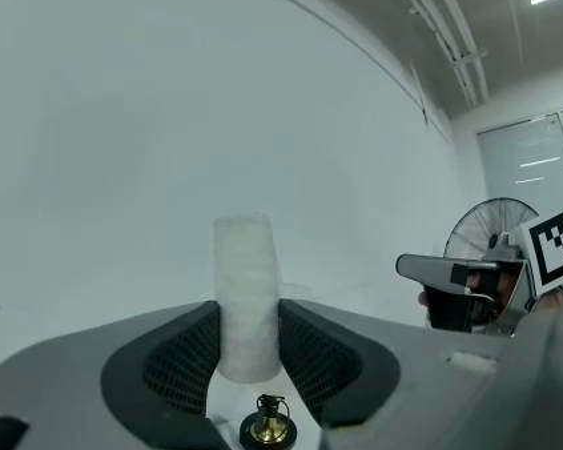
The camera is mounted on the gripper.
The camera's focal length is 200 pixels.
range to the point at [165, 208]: 34.3 centimetres
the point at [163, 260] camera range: 34.1 centimetres
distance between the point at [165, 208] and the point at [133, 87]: 27.2 centimetres
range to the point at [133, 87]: 28.6 centimetres
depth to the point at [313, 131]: 56.5 centimetres
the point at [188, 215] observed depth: 36.9 centimetres
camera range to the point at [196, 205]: 37.8 centimetres
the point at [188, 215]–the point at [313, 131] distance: 43.5 centimetres
